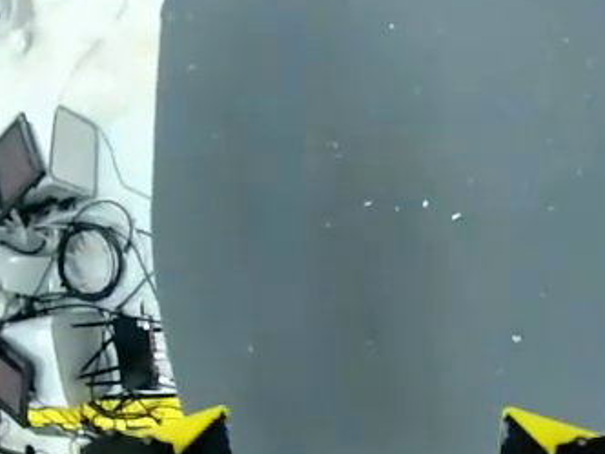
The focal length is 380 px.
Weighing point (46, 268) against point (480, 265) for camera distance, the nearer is point (480, 265).
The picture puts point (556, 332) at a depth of 0.226 m.
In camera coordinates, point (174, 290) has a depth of 0.267 m.
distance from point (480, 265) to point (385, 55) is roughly 0.174 m
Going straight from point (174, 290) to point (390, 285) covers 0.155 m.
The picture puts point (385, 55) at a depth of 0.272 m.
